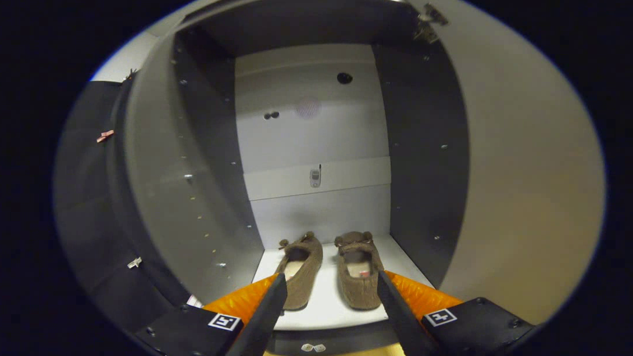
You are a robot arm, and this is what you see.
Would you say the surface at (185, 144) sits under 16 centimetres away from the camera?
no

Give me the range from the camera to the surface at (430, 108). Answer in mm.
229 millimetres

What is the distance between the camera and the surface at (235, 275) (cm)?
27.0 centimetres

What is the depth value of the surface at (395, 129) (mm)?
370 millimetres

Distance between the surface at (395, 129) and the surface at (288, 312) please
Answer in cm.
45.0 centimetres

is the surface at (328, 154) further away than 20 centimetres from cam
yes

